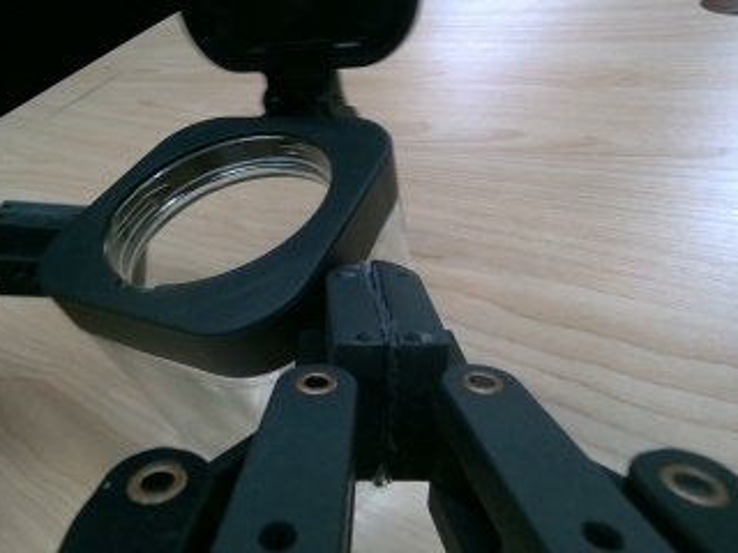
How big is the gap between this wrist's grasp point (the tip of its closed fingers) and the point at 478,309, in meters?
0.08

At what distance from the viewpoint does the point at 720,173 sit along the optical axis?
0.21 m

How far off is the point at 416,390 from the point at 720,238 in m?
0.16

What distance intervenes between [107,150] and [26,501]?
0.26 m

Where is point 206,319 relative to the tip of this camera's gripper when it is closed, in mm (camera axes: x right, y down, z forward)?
(-29, 1, -25)

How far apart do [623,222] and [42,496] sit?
0.755 feet

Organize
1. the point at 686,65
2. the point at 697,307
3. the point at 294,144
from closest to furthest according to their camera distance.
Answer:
the point at 294,144 < the point at 697,307 < the point at 686,65

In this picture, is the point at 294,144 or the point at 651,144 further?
the point at 651,144

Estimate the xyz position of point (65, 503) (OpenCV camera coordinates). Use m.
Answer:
(-0.099, 0.074, 0.155)

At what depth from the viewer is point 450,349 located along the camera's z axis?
82mm

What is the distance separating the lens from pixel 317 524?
0.05 m

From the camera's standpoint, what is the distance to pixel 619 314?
0.17 metres

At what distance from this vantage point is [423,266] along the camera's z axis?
0.20 meters

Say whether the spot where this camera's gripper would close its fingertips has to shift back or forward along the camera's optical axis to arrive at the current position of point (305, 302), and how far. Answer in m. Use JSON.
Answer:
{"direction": "back", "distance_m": 0.028}

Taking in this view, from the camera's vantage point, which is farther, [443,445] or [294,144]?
[294,144]

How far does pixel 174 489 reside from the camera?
5.4 cm

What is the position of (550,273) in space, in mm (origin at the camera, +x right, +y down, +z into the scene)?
(65, -1, 188)

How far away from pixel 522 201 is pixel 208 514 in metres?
0.19

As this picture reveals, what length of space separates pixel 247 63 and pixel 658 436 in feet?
0.49

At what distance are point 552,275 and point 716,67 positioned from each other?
16.7 cm

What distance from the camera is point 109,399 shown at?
183mm

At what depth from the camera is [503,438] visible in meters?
0.06

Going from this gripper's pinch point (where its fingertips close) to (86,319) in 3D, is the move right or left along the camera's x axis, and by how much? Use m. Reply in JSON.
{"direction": "left", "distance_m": 0.063}

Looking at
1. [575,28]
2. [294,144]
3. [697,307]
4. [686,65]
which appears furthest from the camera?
[575,28]

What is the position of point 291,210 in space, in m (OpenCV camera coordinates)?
(-0.038, -0.032, 0.246)

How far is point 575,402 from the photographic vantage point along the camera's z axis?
0.496 ft

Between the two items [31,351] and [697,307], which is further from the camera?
[31,351]
